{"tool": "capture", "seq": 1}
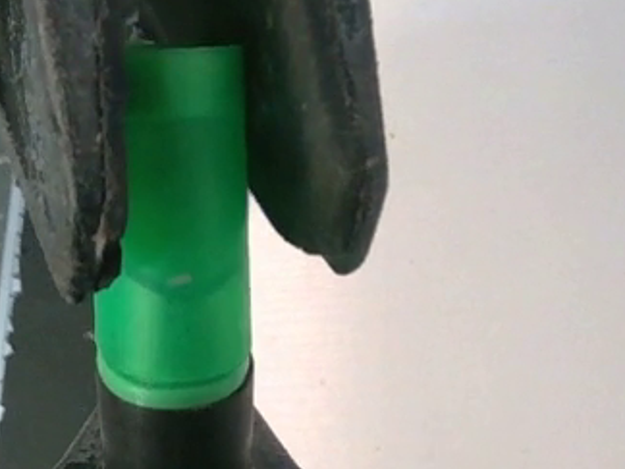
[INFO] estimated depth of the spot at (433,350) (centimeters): 34.7
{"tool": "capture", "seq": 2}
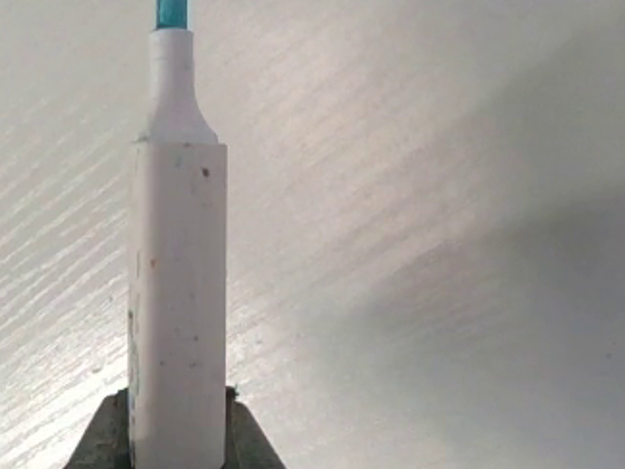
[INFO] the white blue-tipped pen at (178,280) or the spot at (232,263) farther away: spot at (232,263)
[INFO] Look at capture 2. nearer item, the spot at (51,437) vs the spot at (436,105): spot at (436,105)
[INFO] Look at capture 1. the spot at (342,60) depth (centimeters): 7.2
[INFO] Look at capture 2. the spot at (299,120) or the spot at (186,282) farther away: spot at (299,120)
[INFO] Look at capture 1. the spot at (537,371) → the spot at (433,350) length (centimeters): 4.0
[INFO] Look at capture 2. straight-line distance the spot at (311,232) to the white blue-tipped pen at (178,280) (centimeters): 6.5
